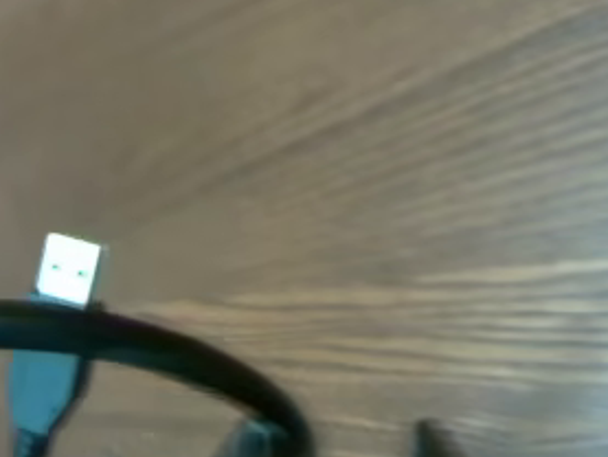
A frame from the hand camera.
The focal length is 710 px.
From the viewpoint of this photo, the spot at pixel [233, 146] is 474 mm away.
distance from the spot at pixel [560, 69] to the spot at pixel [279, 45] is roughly 200 mm
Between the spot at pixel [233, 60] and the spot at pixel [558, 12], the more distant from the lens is the spot at pixel [233, 60].
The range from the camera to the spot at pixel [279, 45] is 465 mm.
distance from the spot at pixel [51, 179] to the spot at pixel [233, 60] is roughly 227 mm
